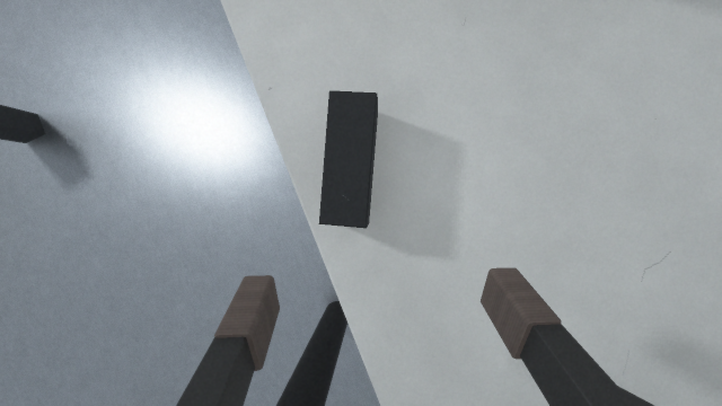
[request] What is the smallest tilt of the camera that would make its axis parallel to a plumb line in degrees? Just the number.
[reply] 5
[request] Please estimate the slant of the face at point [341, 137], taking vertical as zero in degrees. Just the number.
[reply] 90
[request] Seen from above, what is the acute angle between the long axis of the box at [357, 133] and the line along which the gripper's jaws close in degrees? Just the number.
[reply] 84
